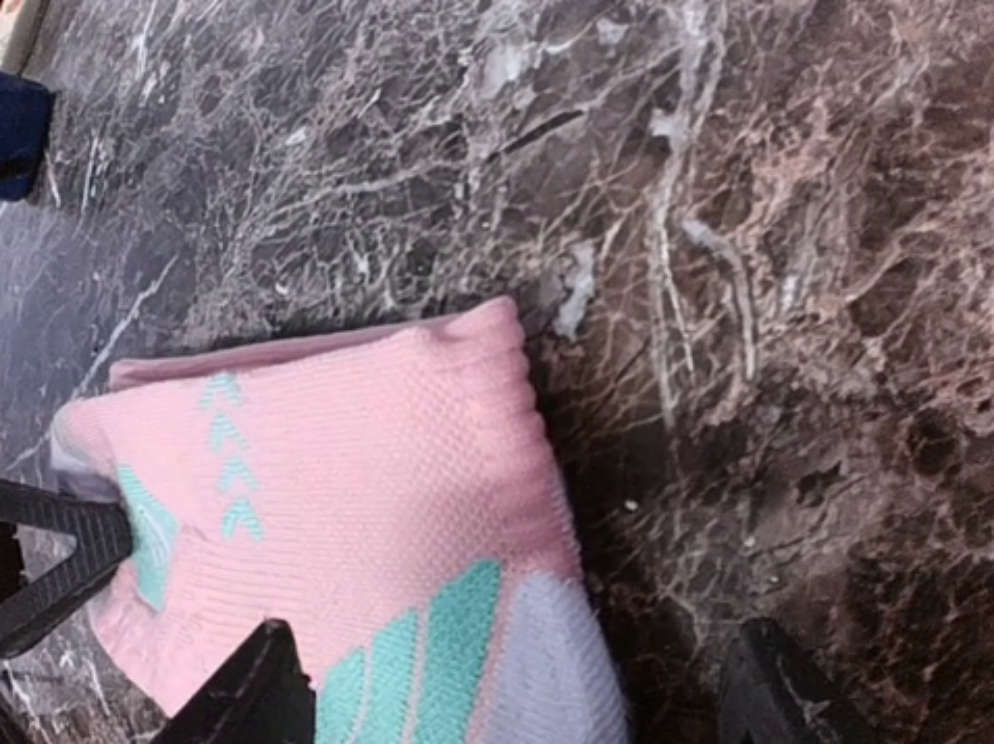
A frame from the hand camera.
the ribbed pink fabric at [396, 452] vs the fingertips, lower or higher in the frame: higher
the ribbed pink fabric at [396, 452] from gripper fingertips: 1.8 inches
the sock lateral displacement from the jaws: 1.2 inches to the left
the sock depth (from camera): 5.0 inches
